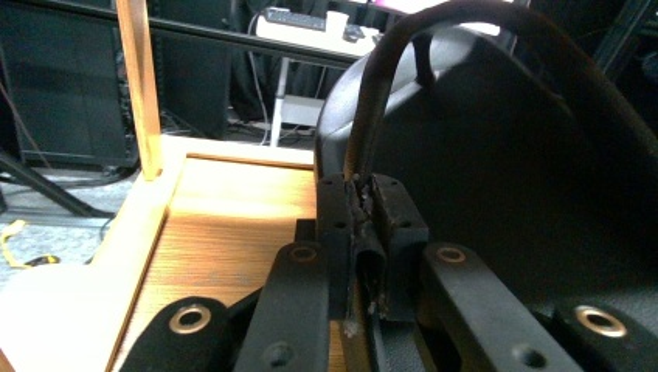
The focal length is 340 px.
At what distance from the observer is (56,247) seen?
108.4 centimetres

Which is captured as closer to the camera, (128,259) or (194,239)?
(128,259)

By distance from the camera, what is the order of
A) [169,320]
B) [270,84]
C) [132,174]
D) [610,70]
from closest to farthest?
1. [169,320]
2. [610,70]
3. [132,174]
4. [270,84]

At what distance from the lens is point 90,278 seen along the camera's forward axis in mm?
128

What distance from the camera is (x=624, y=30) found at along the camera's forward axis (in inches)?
41.00

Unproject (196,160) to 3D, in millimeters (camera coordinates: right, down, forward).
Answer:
(-85, -17, 216)

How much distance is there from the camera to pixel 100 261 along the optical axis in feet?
0.442

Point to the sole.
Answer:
[503,169]

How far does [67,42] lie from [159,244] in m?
1.338

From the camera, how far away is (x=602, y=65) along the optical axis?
3.628ft

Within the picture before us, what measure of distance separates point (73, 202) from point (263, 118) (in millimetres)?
1104

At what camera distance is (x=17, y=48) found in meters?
1.081

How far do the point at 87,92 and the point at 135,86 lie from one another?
1.340 metres

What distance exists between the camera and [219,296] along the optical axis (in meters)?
0.136

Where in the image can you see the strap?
(373,99)

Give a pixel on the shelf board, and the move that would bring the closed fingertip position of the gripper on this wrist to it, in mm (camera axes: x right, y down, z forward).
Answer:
(225, 225), offset (-62, 13, 58)

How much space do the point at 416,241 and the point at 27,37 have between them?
1.482 meters

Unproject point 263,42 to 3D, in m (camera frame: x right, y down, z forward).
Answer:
(-0.194, -0.422, 0.986)

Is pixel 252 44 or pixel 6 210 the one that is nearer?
pixel 252 44

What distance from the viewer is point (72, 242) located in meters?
1.113
